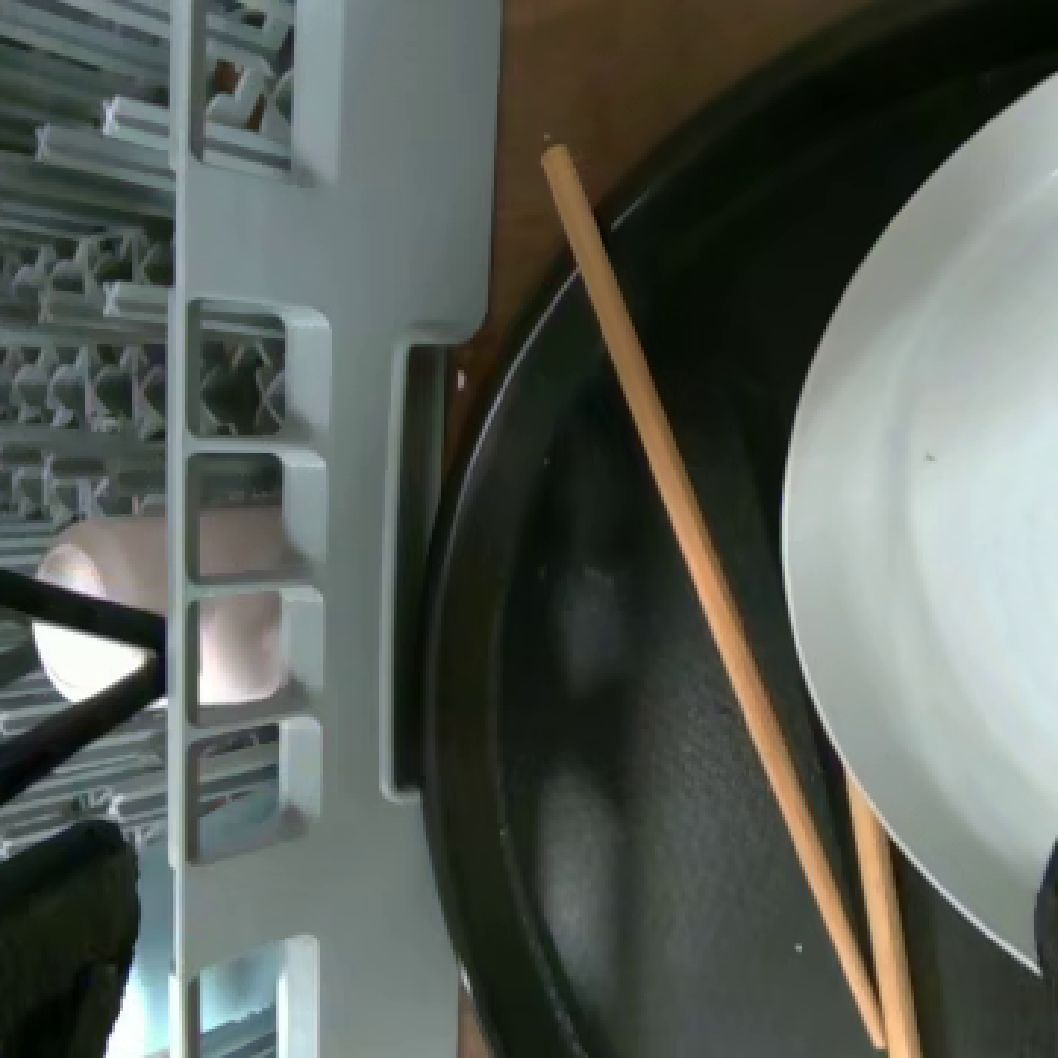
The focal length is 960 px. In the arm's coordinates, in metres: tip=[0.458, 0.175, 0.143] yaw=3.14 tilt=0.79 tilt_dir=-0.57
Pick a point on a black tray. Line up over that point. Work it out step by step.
Black tray: at (633, 921)
Spot straight below the gripper: (1022, 671)
Error right in the picture ≈ -0.109 m
Error up in the picture ≈ -0.090 m
Picture right, in the arm's axes = (cos(yaw), sin(yaw)) = (cos(3.14), sin(3.14)) = (-1.000, 0.002)
Picture up, in the arm's axes = (-sin(yaw), cos(yaw)) = (-0.002, -1.000)
Move = error right · picture right + error up · picture up = -0.109 · (-1.000, 0.002) + (-0.090) · (-0.002, -1.000) = (0.109, 0.090) m
Goal = tip + move = (0.458, 0.175) + (0.109, 0.090) = (0.567, 0.265) m
Distance to move = √(0.109² + 0.090²) = 0.141 m
Already lined up (within 0.02 m)? 0.141 ≥ 0.02, so no
